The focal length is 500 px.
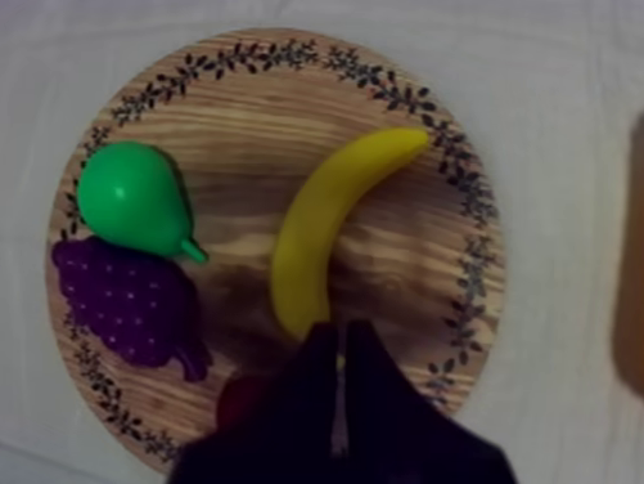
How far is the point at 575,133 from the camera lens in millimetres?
293

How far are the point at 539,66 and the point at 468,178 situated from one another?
3.93 inches

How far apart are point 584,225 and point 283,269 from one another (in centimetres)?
19.1

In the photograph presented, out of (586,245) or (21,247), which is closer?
(586,245)

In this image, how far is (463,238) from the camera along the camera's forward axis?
0.940ft

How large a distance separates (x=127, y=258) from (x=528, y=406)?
0.264 metres

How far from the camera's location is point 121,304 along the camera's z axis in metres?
0.269

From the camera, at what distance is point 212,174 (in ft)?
1.026

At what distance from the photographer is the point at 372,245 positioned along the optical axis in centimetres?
29.8

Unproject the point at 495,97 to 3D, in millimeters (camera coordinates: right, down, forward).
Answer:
(111, -94, 299)

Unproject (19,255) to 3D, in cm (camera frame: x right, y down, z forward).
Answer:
(-22.8, 1.0, 32.7)

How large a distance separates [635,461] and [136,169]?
0.379 meters

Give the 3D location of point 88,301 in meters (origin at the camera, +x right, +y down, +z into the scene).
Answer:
(-0.139, 0.035, 0.273)

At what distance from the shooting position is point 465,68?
30.2 cm

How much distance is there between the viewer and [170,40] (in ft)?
1.059

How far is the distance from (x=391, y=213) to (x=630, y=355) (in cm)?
18.9

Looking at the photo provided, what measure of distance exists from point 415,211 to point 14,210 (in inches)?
11.54

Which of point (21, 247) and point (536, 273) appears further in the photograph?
point (21, 247)

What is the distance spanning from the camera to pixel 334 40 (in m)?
0.298

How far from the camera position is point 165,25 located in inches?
12.75
